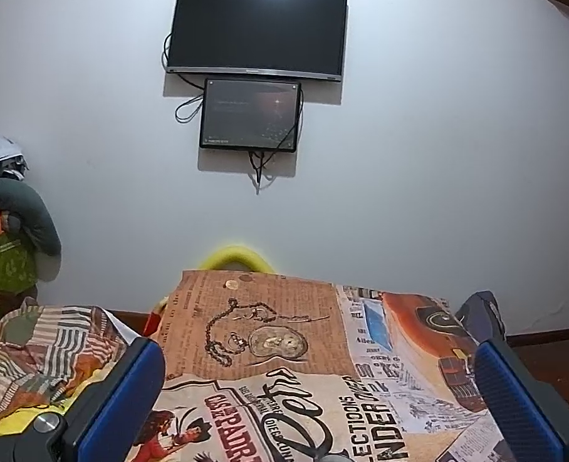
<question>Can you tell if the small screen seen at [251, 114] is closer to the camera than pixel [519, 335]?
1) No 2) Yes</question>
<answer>2) Yes</answer>
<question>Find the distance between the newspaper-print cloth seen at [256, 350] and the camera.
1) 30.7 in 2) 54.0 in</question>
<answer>1) 30.7 in</answer>
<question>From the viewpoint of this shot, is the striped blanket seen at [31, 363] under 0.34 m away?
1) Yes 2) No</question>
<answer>2) No</answer>
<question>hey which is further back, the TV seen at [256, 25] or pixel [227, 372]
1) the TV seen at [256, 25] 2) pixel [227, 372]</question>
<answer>1) the TV seen at [256, 25]</answer>
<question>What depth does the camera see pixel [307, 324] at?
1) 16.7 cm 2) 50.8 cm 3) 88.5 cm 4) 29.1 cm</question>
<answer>3) 88.5 cm</answer>
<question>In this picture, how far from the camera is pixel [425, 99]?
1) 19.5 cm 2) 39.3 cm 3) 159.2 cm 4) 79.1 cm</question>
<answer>3) 159.2 cm</answer>
